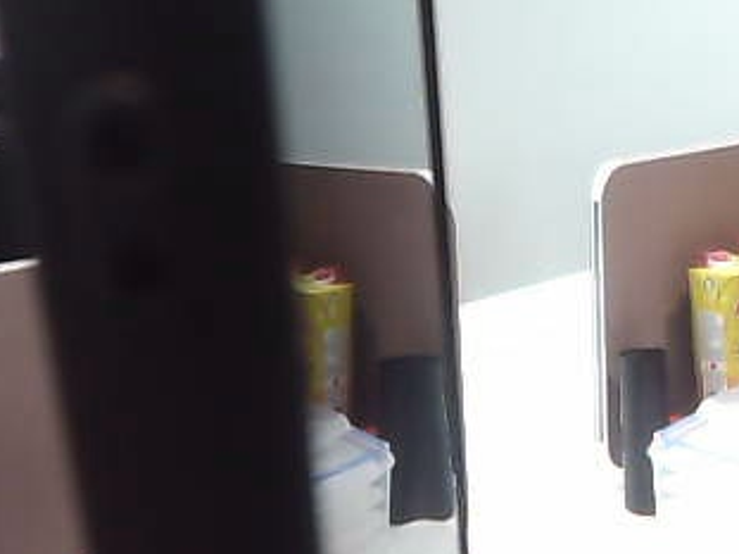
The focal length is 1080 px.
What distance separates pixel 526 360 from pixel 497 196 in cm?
161.2

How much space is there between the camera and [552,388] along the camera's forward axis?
1487 mm

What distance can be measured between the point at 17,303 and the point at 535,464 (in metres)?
0.69

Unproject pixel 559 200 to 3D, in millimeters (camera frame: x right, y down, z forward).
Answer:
(538, -215, 3017)

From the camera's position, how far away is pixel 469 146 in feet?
10.64

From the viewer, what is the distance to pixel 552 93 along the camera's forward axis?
296.4 centimetres

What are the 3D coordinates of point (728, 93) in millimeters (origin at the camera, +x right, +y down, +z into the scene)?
(865, -442, 2512)

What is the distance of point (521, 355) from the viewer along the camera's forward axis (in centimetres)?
165.9

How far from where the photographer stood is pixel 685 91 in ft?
8.57

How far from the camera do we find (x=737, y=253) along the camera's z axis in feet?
3.80

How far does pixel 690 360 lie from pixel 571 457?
0.606 feet

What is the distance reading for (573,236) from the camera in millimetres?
3005

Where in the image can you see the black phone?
(150, 231)

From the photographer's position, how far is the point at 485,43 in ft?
10.23
